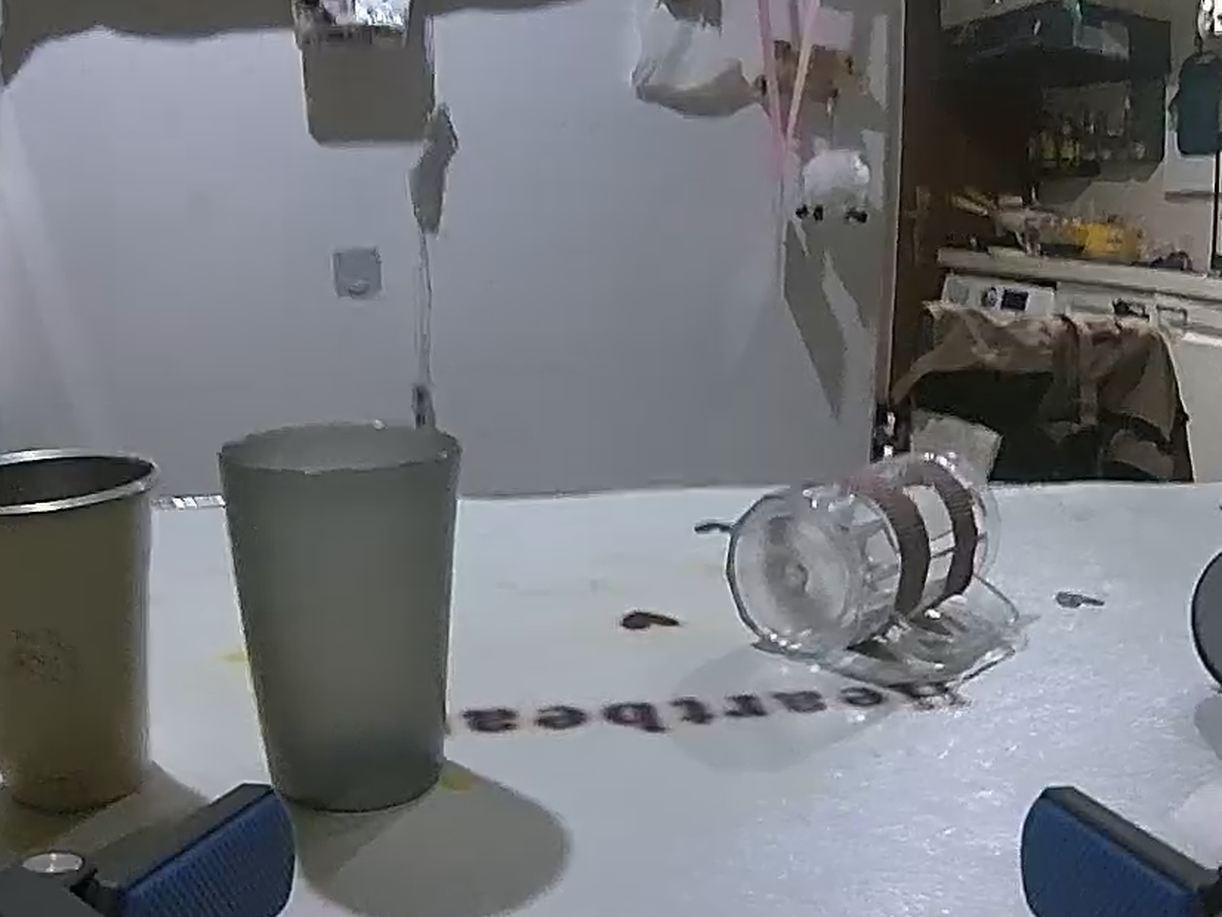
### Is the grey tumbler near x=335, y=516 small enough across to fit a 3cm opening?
No.

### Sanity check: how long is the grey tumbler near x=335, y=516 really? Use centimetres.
12.4cm.

